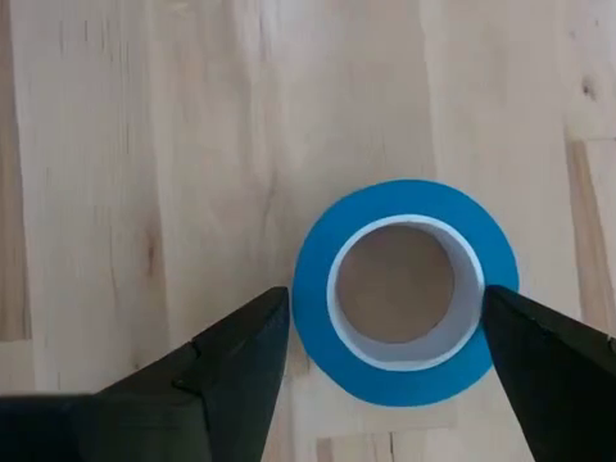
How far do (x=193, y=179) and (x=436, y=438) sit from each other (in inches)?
4.30

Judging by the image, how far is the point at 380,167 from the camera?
12.6cm

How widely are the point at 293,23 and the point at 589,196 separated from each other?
10.6 cm

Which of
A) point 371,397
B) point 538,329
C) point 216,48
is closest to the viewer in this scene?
point 538,329

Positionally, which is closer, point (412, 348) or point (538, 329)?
point (538, 329)

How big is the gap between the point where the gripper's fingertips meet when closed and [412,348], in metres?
0.018

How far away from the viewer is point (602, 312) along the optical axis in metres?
0.118

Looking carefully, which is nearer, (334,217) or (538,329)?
(538,329)

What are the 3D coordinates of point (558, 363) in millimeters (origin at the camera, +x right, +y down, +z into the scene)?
(45, 24, 70)

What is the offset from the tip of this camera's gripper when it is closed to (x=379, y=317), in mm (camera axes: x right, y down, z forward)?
(-1, 8, 18)

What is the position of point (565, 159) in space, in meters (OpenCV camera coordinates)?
(0.079, -0.022, 0.120)

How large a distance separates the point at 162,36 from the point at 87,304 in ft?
0.282

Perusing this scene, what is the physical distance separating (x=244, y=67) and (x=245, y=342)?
9.0 centimetres

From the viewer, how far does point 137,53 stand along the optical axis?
135 millimetres

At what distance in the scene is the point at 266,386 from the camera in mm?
87

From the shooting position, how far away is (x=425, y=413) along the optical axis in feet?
0.405

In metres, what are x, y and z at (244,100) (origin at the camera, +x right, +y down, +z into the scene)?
(-0.019, -0.040, 0.131)

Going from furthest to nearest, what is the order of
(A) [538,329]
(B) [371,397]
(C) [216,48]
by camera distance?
(C) [216,48] > (B) [371,397] > (A) [538,329]

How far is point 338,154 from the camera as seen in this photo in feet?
0.419

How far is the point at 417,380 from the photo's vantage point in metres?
0.104

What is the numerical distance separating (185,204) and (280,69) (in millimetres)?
51

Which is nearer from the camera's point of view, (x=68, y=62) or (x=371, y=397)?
(x=371, y=397)

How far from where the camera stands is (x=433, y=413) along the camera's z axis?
123mm

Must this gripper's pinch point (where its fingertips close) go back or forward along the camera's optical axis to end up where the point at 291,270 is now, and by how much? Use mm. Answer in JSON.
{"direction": "forward", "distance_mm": 21}

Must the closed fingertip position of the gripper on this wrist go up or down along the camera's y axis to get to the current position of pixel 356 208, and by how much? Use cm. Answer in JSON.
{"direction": "up", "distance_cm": 2.4}

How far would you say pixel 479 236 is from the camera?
0.345 ft
